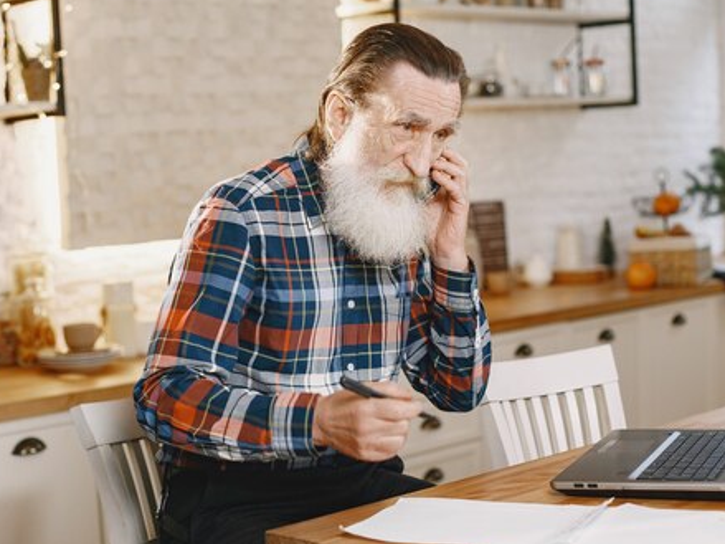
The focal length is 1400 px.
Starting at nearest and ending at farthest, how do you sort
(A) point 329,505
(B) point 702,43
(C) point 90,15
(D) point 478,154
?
(A) point 329,505, (C) point 90,15, (D) point 478,154, (B) point 702,43

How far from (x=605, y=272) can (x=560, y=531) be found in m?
4.16

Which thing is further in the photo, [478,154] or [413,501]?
[478,154]

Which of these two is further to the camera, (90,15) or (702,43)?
(702,43)

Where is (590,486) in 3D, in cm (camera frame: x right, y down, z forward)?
(35, 33, 216)

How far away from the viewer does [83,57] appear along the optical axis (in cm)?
420

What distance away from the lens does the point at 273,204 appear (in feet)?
8.42

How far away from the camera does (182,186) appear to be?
14.6ft

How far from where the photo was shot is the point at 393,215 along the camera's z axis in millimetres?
2506

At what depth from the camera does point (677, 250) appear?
5.69 meters

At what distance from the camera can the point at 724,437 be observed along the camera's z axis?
245 cm

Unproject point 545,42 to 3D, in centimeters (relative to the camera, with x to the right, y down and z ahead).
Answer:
(78, -98, 600)

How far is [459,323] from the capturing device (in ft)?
8.78

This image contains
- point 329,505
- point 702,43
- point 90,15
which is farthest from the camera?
point 702,43

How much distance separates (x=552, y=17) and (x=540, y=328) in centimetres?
155

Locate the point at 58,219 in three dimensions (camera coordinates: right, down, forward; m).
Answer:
(-0.93, -0.16, 4.28)

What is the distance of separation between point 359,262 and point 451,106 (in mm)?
336

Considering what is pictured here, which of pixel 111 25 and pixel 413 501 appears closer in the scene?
pixel 413 501

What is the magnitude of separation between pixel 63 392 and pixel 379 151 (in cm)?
138

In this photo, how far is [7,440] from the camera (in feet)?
11.4

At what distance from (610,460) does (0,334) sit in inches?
90.9

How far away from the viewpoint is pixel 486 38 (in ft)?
18.8

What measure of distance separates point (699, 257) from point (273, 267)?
3499 millimetres
